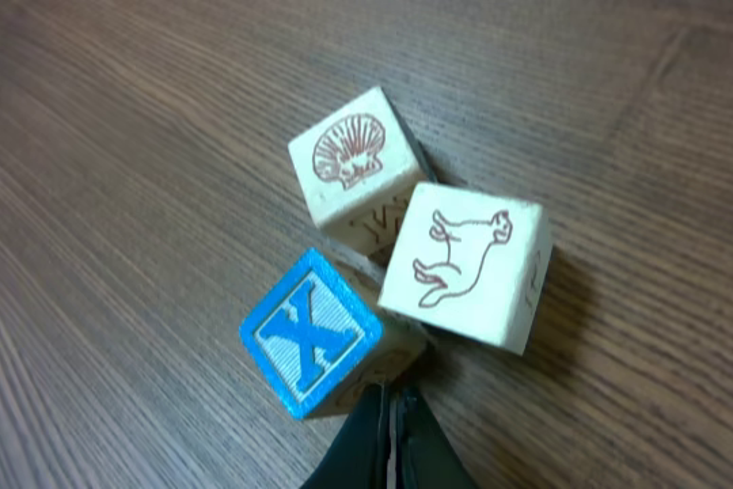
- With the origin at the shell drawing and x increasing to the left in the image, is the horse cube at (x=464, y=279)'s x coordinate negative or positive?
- negative
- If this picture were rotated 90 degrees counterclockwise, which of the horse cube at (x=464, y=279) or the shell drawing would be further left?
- the shell drawing
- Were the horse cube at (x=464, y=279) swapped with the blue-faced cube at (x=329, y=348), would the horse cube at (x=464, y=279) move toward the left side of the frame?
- yes
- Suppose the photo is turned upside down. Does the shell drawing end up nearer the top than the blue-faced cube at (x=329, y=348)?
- no
